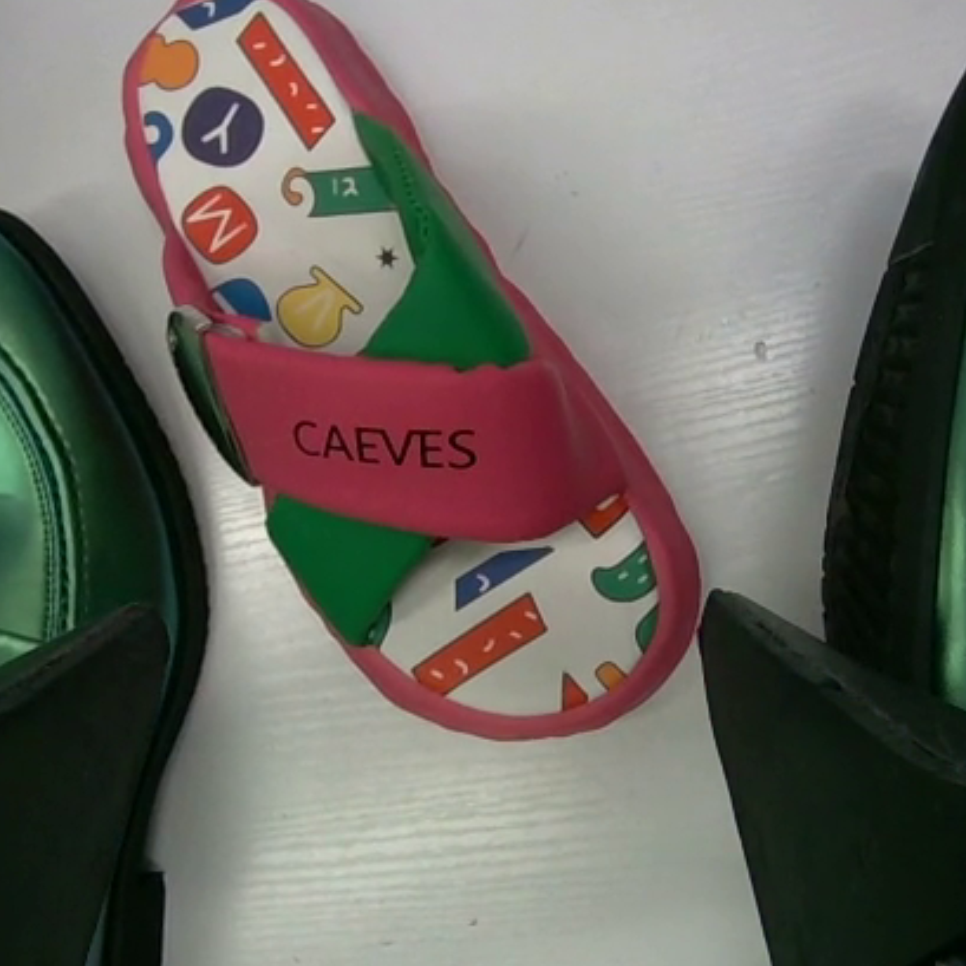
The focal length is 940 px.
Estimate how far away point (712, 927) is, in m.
0.285
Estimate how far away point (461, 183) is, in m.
0.304
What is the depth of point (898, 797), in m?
0.083
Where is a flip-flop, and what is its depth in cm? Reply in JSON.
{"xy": [475, 523], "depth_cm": 21.9}
